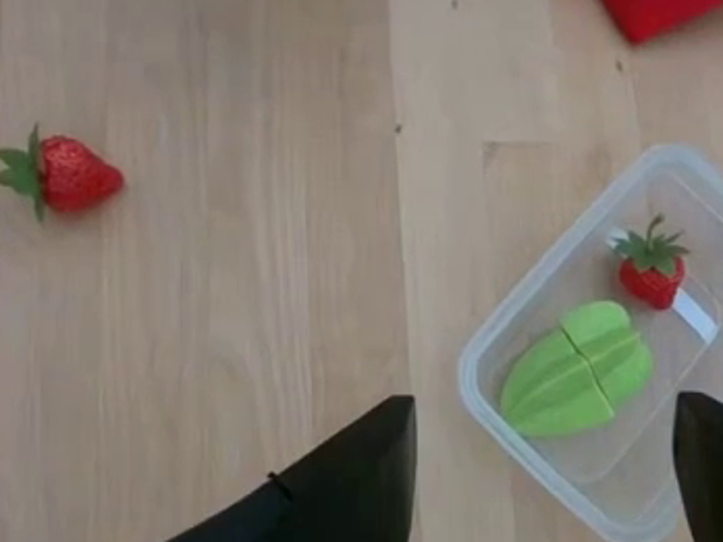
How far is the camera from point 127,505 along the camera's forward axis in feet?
1.017

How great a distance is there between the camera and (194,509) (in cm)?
31.1

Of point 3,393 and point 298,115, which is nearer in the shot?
point 3,393

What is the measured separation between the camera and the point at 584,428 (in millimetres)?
300

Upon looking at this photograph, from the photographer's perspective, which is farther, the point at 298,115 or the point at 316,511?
the point at 298,115

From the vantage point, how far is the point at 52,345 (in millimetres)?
325

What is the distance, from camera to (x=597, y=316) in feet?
1.008

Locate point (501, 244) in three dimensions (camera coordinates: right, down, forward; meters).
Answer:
(0.074, -0.014, 0.349)

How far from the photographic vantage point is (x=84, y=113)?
0.352m

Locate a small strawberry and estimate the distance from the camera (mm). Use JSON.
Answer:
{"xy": [647, 268], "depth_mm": 322}

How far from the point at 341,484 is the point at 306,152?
29.5 cm

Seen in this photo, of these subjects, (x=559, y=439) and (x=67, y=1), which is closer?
(x=559, y=439)

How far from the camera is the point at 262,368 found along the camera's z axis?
0.327 m

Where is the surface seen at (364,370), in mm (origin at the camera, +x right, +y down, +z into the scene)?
(3, 49, 330)

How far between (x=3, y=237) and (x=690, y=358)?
1.123 ft

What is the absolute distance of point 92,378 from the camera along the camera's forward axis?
1.057ft

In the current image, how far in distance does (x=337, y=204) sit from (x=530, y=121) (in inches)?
4.62

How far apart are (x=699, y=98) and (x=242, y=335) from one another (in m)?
0.293
